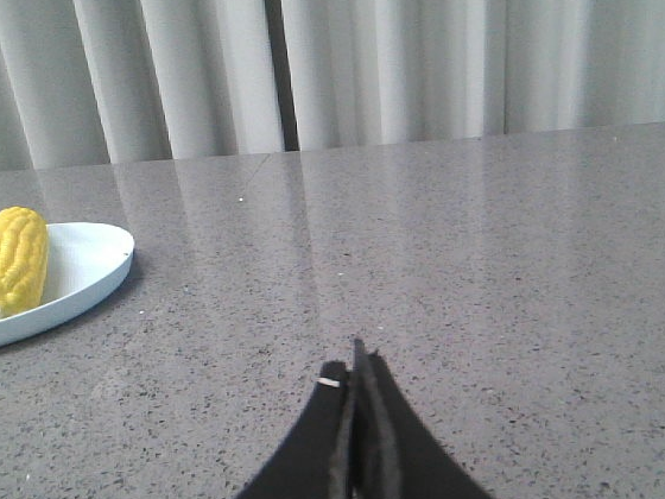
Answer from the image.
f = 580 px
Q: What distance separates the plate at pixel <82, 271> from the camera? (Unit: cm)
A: 44.8 cm
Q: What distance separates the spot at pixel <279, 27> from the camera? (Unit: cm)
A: 74.1 cm
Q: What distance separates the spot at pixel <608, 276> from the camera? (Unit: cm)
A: 36.3 cm
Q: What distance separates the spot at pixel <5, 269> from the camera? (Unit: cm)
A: 35.8 cm
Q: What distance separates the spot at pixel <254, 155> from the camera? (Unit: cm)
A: 76.9 cm
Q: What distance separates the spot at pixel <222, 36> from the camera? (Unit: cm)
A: 74.4 cm
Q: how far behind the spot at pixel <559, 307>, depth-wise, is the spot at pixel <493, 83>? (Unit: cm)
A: 38.8 cm
